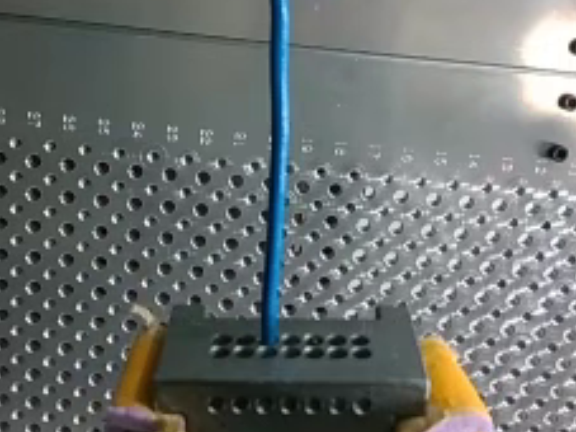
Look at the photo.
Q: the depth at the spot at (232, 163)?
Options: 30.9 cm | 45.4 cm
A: 45.4 cm
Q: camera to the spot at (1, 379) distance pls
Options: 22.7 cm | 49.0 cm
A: 49.0 cm
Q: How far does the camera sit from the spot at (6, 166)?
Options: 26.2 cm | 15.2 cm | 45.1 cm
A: 45.1 cm
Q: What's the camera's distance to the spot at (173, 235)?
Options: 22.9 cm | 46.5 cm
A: 46.5 cm
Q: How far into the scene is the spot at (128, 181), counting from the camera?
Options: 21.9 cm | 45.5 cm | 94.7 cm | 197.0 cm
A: 45.5 cm
